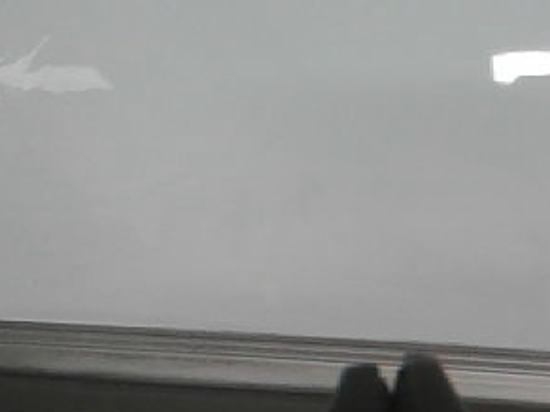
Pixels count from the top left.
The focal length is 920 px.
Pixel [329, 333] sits 31.8 centimeters from the camera.
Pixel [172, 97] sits 32.4 centimeters from the camera.
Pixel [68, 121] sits 33.8 centimeters from the camera.
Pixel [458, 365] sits 30.4 centimeters from the camera.
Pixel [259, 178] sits 31.8 centimeters from the camera.
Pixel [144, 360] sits 33.8 centimeters from the camera.
